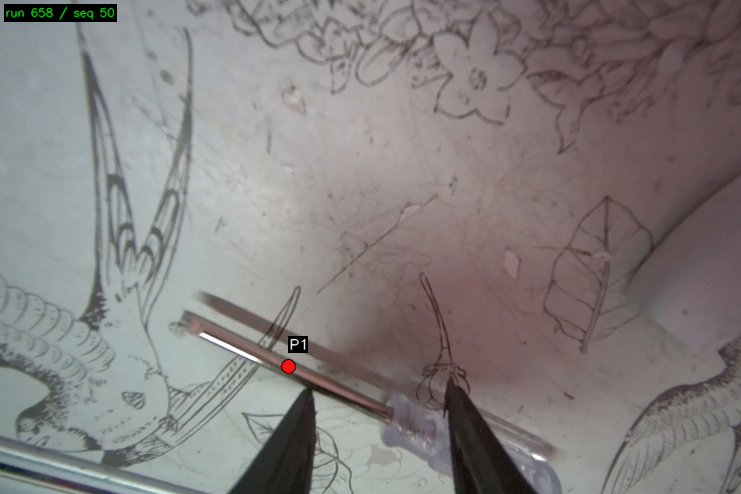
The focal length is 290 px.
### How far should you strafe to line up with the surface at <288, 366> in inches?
1.2 inches left.

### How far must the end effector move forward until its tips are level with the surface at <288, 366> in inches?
About 0.4 inches.

